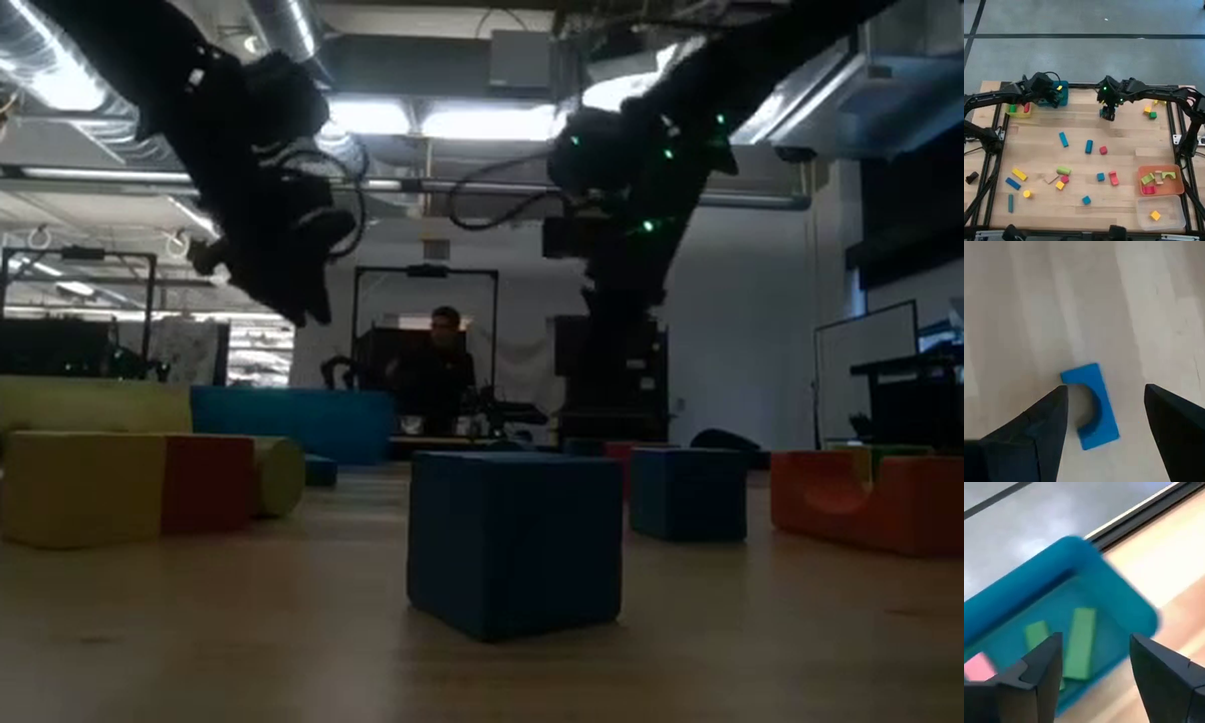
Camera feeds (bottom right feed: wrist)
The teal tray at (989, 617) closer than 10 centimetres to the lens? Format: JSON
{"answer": false}
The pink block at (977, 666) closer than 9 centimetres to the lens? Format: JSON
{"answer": false}
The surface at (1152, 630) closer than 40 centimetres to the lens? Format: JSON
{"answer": true}
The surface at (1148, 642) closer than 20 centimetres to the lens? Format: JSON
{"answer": true}
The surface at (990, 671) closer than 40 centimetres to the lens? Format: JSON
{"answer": true}
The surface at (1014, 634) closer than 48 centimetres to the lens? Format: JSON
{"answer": true}
